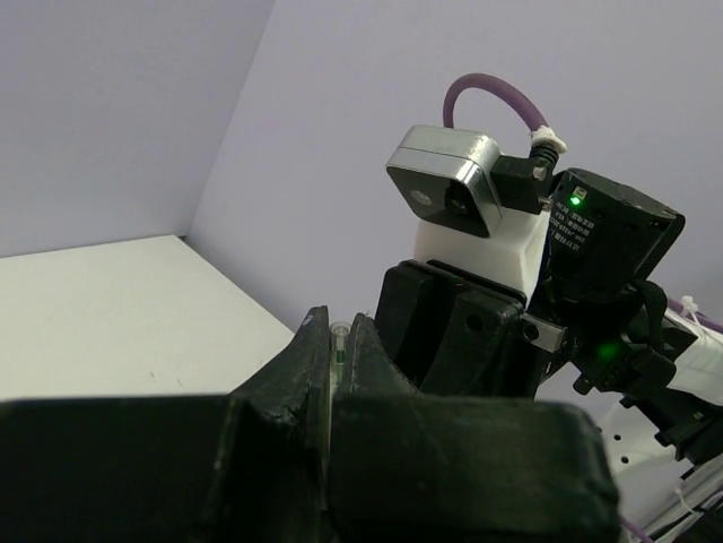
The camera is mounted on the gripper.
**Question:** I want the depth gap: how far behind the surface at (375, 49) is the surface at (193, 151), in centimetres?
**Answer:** 11.7 centimetres farther.

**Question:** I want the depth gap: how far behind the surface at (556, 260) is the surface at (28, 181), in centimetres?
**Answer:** 39.8 centimetres farther.

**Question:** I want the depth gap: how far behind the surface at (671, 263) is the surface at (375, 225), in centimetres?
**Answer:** 17.7 centimetres farther.

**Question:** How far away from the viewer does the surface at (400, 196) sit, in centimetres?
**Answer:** The depth is 75.7 centimetres.

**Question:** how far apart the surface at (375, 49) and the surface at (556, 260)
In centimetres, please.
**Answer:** They're about 62.6 centimetres apart.

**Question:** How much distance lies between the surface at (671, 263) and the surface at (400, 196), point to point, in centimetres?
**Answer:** It comes to 41.0 centimetres.

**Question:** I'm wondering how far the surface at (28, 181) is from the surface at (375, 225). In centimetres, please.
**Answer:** My estimate is 52.6 centimetres.

